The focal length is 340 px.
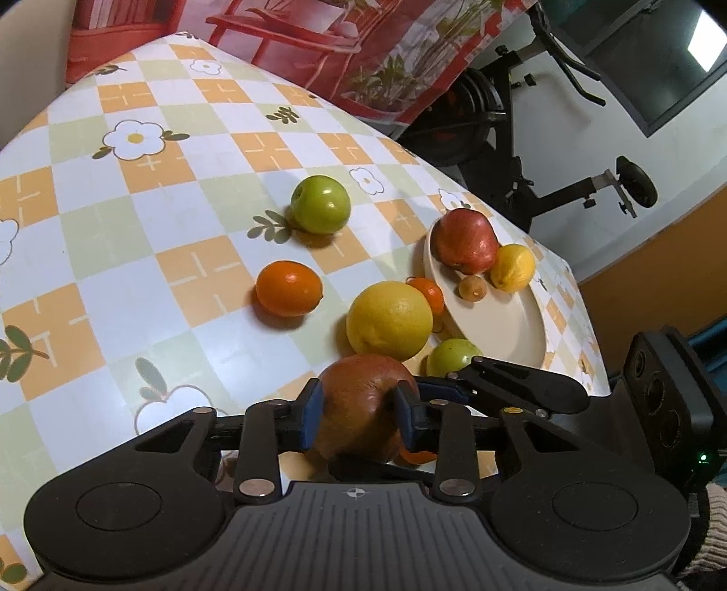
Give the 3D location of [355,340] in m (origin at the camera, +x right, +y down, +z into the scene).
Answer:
(-0.001, 0.021, 0.214)

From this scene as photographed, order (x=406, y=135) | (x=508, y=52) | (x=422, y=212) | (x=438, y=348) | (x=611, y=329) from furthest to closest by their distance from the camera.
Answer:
(x=406, y=135), (x=508, y=52), (x=611, y=329), (x=422, y=212), (x=438, y=348)

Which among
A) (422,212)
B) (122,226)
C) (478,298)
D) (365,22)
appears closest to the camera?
(122,226)

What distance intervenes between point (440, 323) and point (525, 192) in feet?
3.640

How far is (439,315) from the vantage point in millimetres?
270

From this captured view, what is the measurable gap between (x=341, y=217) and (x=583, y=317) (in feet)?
1.868

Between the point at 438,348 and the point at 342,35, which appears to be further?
the point at 342,35

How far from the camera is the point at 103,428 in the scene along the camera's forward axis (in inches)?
5.04

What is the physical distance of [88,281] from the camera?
0.498ft

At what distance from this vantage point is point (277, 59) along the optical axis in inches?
25.41

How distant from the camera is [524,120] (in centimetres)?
123.6

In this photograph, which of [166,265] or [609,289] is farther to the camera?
[609,289]

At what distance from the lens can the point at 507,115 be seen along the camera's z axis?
1082 millimetres

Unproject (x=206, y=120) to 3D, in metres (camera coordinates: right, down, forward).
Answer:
(-0.140, -0.173, 0.259)

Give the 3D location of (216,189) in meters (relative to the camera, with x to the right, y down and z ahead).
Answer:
(-0.107, -0.090, 0.233)

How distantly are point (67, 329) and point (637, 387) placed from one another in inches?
12.43

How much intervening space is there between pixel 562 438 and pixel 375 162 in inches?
14.59

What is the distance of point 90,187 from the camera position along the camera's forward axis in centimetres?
17.1

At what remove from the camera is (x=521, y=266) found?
353 mm

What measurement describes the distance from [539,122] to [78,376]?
1672mm

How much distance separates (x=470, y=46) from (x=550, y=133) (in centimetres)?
56.2

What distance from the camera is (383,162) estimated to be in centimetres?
39.1

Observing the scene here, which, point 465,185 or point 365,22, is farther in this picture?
point 465,185
